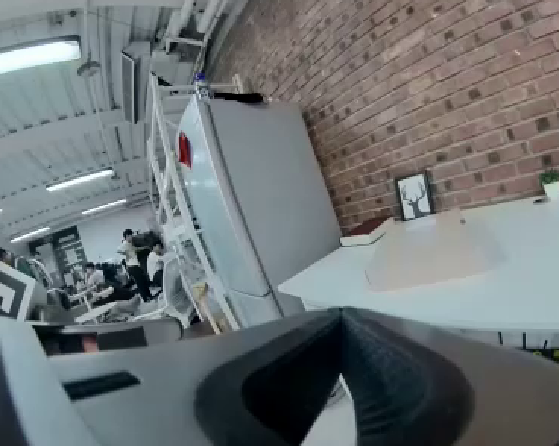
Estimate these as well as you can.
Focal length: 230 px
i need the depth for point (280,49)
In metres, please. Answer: Approx. 1.237m
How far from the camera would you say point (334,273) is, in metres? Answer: Approx. 0.696m
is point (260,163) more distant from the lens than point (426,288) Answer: Yes
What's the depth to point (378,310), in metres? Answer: Approx. 0.407m
